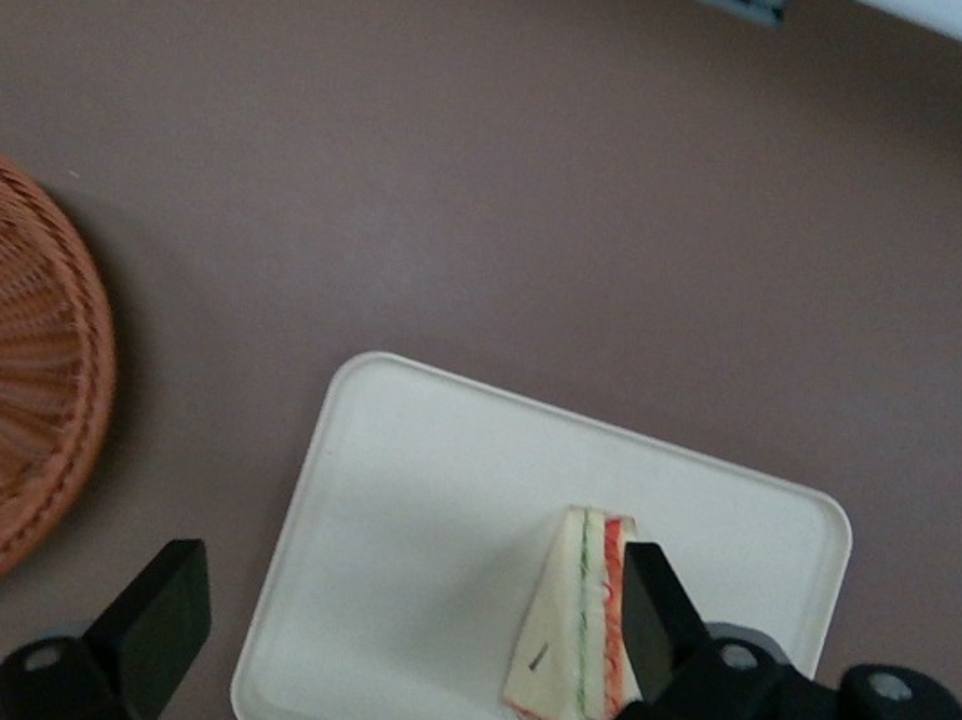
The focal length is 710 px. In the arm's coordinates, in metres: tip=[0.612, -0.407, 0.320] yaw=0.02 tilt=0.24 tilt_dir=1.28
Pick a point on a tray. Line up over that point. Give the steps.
Tray: pixel (438, 481)
Spot straight below the gripper: (418, 433)
Offset right in the picture: about 0.013 m
Offset up in the picture: about -0.032 m
Picture right, in the arm's axes = (cos(yaw), sin(yaw)) = (cos(0.02), sin(0.02)) = (1.000, 0.020)
Picture up, in the arm's axes = (-sin(yaw), cos(yaw)) = (-0.020, 1.000)
Move = offset right * picture right + offset up * picture up = 0.013 * (1.000, 0.020) + (-0.032) * (-0.020, 1.000) = (0.014, -0.032) m
Target = tip + move = (0.612, -0.407) + (0.014, -0.032) = (0.626, -0.439) m
Length of the move = sqrt(0.014^2 + (-0.032)^2) = 0.035 m
Lined up to begin with (within 0.02 m)? 0.035 >= 0.02, so no
